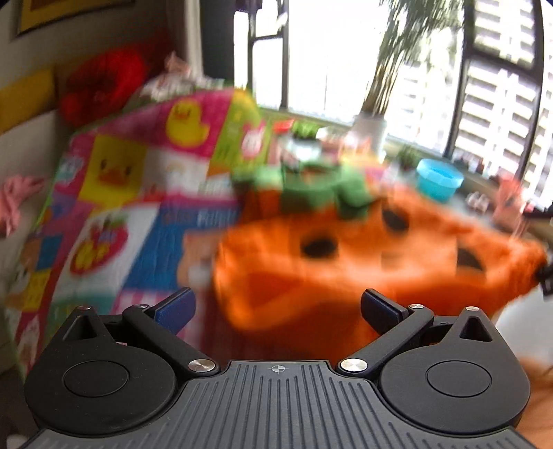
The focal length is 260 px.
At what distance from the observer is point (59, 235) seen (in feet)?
1.514

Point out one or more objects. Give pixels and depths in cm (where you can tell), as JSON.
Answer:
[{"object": "pink garment", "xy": [17, 193]}, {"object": "green leaf collar", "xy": [321, 187]}, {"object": "colourful play mat", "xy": [131, 193]}, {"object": "orange pumpkin costume", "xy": [363, 256]}, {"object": "blue tub", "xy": [439, 180], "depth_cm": 154.4}]

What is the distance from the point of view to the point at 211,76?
106.1 cm

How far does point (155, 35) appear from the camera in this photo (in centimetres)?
83.8

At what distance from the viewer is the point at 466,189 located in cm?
163.3

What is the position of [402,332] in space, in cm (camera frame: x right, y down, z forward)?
(4.3, 3.6, 7.6)

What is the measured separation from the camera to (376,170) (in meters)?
0.595

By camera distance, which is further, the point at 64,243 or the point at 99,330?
the point at 64,243

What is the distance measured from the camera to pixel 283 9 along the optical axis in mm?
2194

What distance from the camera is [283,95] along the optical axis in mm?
2959

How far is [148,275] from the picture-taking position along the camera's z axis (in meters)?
0.309

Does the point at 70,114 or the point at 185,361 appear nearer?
the point at 185,361

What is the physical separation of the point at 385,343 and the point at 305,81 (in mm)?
3134

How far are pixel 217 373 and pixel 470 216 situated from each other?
6.424ft

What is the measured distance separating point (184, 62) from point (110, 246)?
88.5 cm

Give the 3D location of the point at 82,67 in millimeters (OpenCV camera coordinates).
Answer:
(-861, -716, 731)

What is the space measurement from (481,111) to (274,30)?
2464mm

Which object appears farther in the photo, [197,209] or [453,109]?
[453,109]
